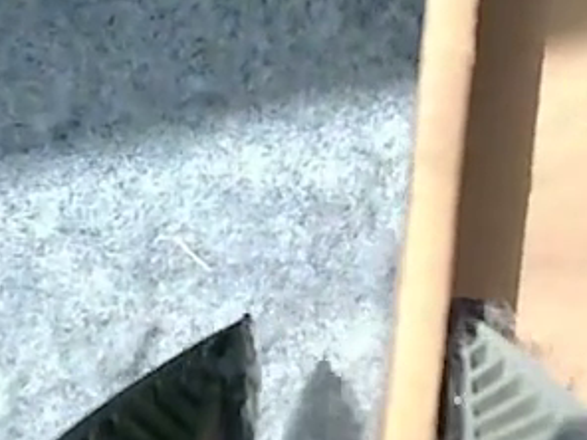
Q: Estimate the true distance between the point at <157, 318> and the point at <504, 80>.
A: About 67 mm
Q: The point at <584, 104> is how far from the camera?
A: About 140 mm
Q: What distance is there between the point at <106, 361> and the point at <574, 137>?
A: About 83 mm
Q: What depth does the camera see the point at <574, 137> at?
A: About 140 mm
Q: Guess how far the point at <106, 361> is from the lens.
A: About 146 mm
